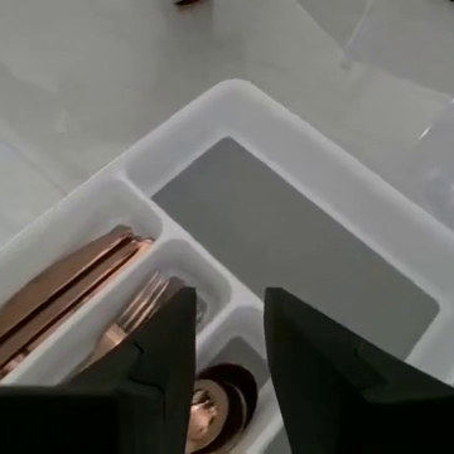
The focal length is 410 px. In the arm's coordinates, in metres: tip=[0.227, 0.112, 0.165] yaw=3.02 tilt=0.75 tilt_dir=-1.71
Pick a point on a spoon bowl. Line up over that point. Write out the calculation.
Spoon bowl: at (221, 391)
Spot straight below the gripper: (202, 356)
Gap right in the picture ≈ 0.009 m
Gap up in the picture ≈ -0.022 m
Picture right, in the arm's axes = (cos(yaw), sin(yaw)) = (cos(3.02), sin(3.02)) = (-0.993, 0.121)
Picture up, in the arm's axes = (-sin(yaw), cos(yaw)) = (-0.121, -0.993)
Move = gap right · picture right + gap up · picture up = 0.009 · (-0.993, 0.121) + (-0.022) · (-0.121, -0.993) = (-0.006, 0.023) m
Goal = tip + move = (0.227, 0.112) + (-0.006, 0.023) = (0.221, 0.135) m
Length of the move = √((-0.006)² + 0.023²) = 0.024 m
Lined up already (within 0.02 m)? 0.024 ≥ 0.02, so no
